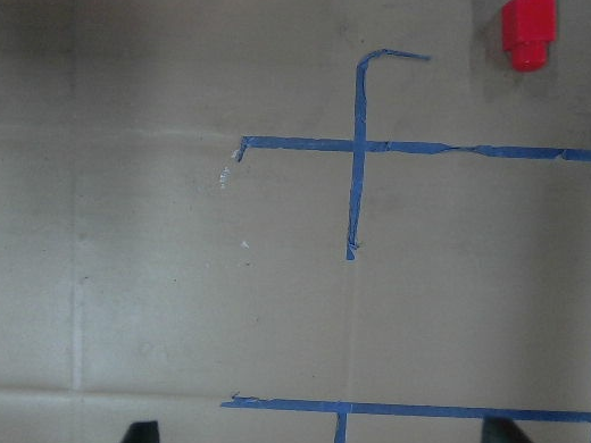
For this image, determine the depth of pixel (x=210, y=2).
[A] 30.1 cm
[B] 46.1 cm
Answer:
B
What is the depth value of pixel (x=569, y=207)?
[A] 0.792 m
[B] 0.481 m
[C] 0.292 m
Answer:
B
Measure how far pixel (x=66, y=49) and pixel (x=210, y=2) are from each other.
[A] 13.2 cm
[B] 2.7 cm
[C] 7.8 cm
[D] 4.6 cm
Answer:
A
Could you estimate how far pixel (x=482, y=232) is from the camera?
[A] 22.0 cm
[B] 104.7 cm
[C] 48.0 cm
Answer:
C
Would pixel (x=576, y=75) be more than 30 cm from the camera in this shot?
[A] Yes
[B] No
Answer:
A
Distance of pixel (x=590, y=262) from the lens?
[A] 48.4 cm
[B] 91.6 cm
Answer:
A
